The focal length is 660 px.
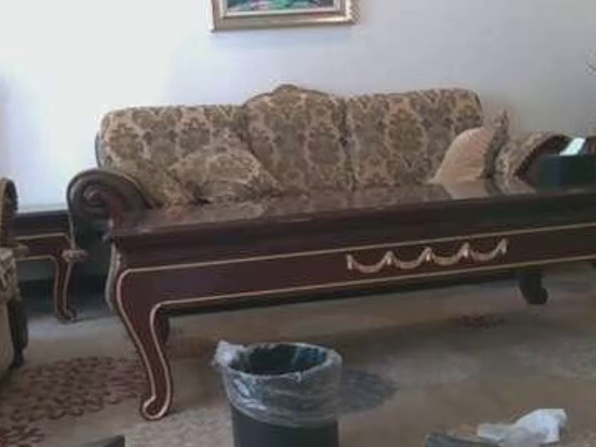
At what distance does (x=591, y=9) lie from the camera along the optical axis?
4.126m

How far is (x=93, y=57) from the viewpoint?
11.630ft

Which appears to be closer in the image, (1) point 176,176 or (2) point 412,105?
(1) point 176,176

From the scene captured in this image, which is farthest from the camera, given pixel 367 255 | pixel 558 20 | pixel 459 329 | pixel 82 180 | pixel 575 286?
pixel 558 20

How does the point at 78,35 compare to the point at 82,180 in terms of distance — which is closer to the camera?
the point at 82,180

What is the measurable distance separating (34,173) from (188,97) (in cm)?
94.6

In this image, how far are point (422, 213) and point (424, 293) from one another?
4.038ft

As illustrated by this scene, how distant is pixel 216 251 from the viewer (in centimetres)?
166.9

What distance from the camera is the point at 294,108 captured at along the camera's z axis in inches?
139.01

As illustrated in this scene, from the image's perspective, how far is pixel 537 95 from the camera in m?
4.094

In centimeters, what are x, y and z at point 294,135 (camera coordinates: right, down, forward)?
(-2.4, -45.1, 349.8)

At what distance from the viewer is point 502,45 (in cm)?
402.7

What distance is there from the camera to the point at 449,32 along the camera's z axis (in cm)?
395.6

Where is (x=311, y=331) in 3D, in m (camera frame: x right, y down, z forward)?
(0.049, 0.410, 2.457)

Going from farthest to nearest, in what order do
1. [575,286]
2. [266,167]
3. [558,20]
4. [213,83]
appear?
[558,20]
[213,83]
[266,167]
[575,286]

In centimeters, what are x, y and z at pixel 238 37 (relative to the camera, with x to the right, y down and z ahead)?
(-33.5, -101.1, 370.5)

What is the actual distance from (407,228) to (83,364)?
1.213 m

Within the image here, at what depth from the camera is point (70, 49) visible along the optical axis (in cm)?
351.4

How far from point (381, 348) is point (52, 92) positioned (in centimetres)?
235.0

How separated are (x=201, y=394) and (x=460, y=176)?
192.4 centimetres

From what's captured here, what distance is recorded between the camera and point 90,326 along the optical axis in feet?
9.030

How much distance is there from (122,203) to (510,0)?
2.616 m

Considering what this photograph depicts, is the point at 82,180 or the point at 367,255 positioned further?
the point at 82,180
